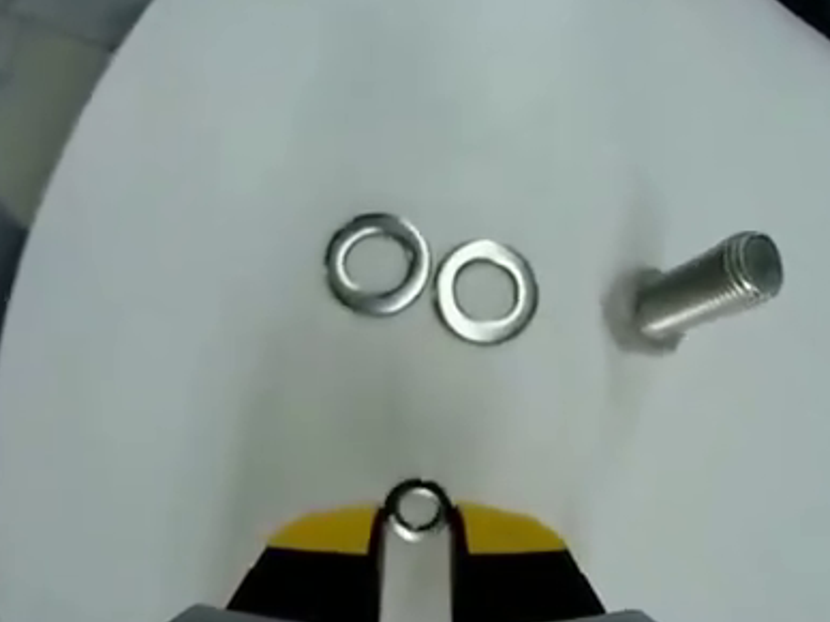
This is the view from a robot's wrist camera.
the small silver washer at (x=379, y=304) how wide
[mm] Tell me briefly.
Around 34 mm, I'd say.
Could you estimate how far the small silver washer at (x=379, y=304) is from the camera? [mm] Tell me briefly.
That's 147 mm.
